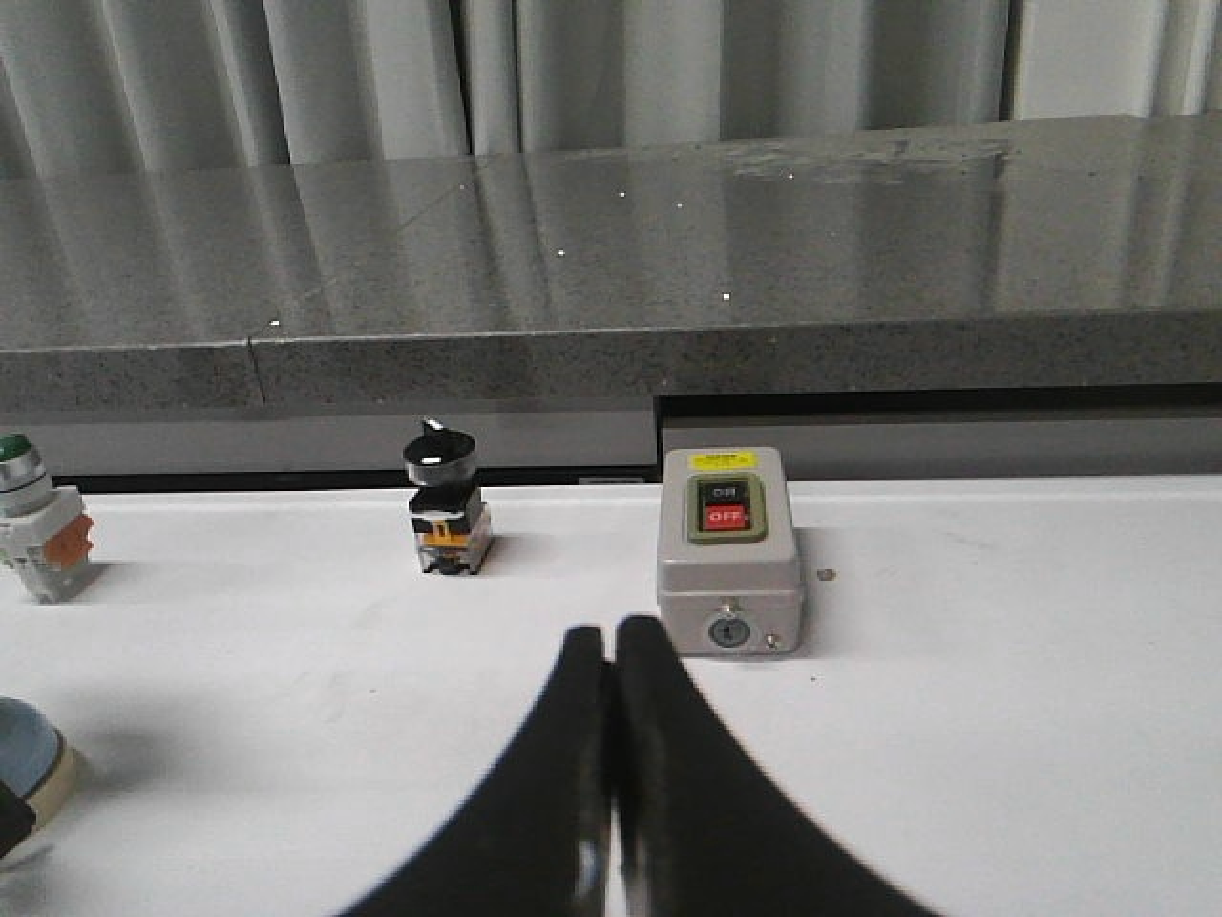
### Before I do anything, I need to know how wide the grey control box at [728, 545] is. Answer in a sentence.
The real-world width of the grey control box at [728, 545] is close to 5.5 centimetres.

